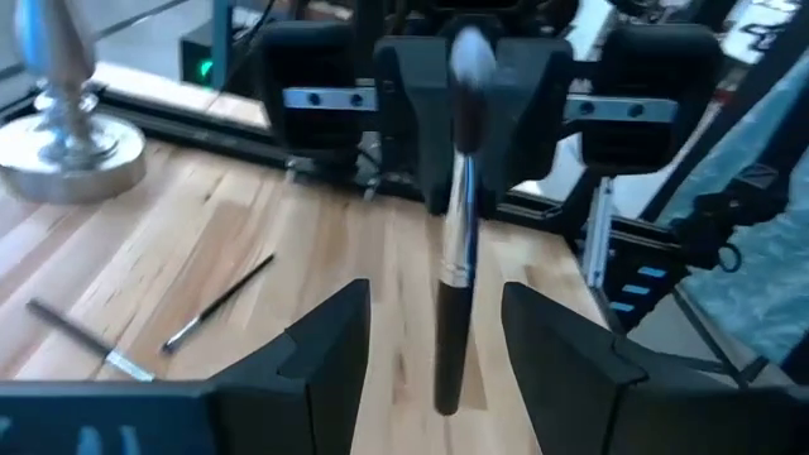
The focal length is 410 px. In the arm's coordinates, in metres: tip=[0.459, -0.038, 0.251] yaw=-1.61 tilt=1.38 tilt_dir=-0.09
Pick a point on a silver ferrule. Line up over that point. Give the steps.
Silver ferrule: at (462, 212)
Spot straight below the gripper: below the image
Offset right in the image ≈ 0.002 m
Offset up in the image ≈ 0.024 m
Image right, in the arm's axes = (cos(yaw), sin(yaw)) = (cos(-1.61), sin(-1.61)) = (-0.039, -0.999)
Image up, in the arm's axes = (-sin(yaw), cos(yaw)) = (0.999, -0.039)
Move = offset right × image right + offset up × image up = 0.002 × (-0.039, -0.999) + 0.024 × (0.999, -0.039) = (0.024, -0.003) m
New position = tip + move = (0.459, -0.038) + (0.024, -0.003) = (0.483, -0.041) m
Distance to move = √(0.024² + (-0.003)²) = 0.024 m
Lined up before the move (within 0.02 m)? 0.024 ≥ 0.02, so no
